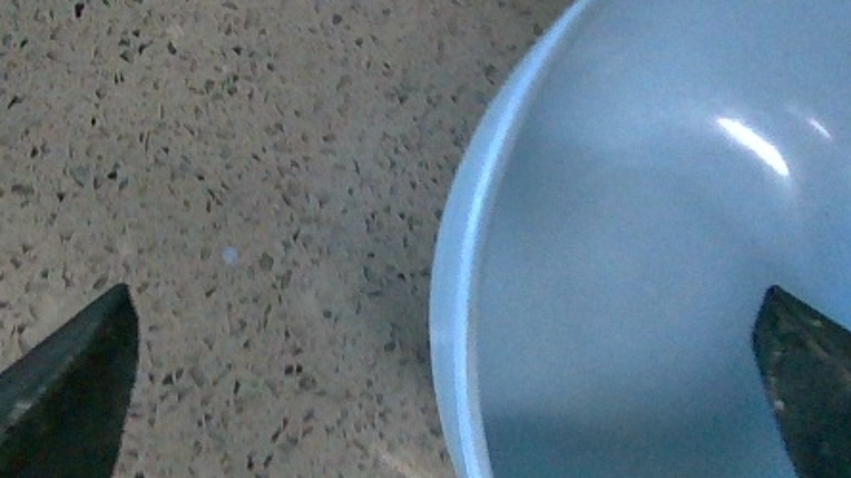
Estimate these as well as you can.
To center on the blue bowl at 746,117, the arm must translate right.
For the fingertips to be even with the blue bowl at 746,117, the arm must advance 7.9 centimetres.
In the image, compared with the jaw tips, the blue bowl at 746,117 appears higher.
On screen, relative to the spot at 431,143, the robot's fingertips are lower.
